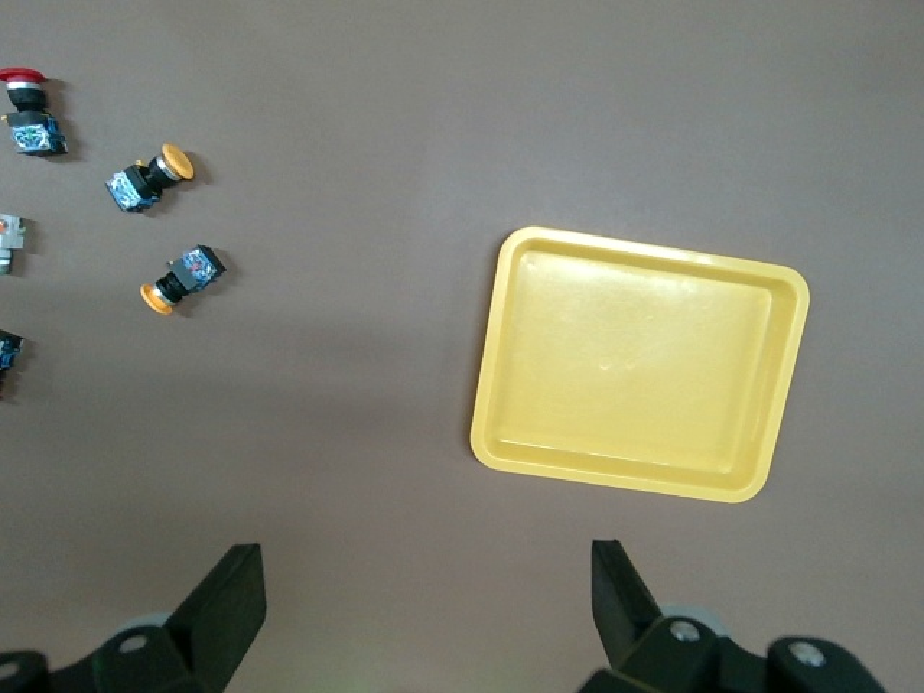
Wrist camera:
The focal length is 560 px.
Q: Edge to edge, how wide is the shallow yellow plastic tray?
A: The breadth of the shallow yellow plastic tray is about 332mm.
